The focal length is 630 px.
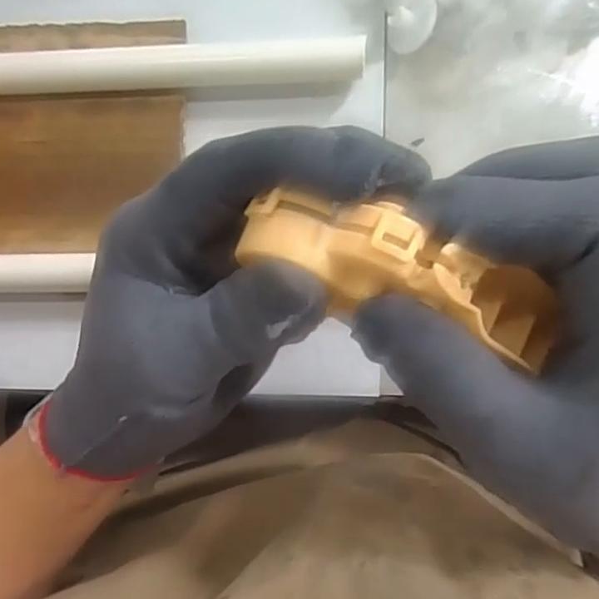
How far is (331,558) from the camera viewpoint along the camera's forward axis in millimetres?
210

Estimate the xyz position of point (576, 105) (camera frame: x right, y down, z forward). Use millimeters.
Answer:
(131, -93, 342)

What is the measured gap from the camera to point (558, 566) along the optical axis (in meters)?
0.23

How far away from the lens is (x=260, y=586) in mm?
200

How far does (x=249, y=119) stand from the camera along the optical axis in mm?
347

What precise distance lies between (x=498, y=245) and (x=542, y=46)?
0.22m

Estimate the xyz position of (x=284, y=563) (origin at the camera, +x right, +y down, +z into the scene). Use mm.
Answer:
(-7, 91, 209)

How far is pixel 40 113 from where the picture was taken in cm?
33.1

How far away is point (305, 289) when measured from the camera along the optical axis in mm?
158

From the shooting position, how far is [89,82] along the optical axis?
331 millimetres

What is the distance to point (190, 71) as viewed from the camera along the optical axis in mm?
333

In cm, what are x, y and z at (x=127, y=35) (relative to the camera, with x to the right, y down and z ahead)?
(-9.6, -14.0, 34.1)

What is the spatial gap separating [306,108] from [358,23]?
0.05 meters

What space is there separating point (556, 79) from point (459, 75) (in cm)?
4.5

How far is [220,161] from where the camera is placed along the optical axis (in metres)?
0.17
